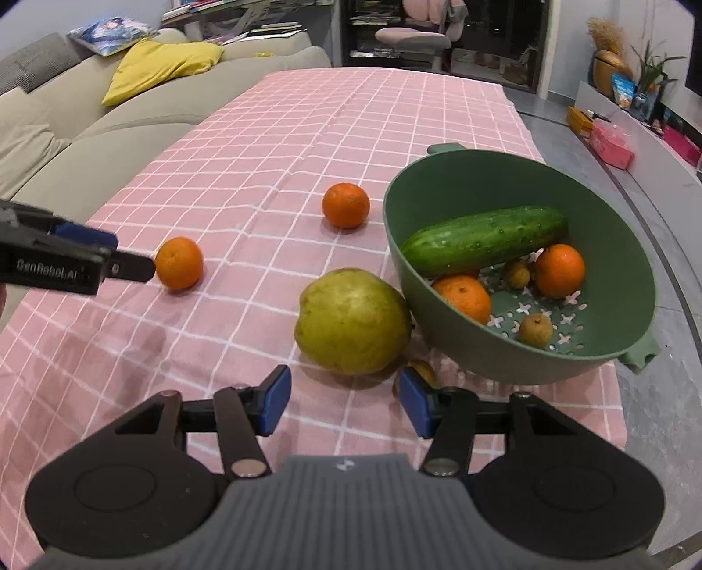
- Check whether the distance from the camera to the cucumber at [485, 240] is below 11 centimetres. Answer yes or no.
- No.
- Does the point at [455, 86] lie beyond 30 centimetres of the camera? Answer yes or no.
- Yes.
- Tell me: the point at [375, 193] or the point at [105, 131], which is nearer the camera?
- The point at [375, 193].
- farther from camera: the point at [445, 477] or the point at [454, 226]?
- The point at [454, 226].
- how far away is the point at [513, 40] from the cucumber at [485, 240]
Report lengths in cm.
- 400.1 centimetres.
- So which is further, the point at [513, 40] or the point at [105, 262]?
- The point at [513, 40].
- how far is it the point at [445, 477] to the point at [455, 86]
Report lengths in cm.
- 85.4 centimetres.
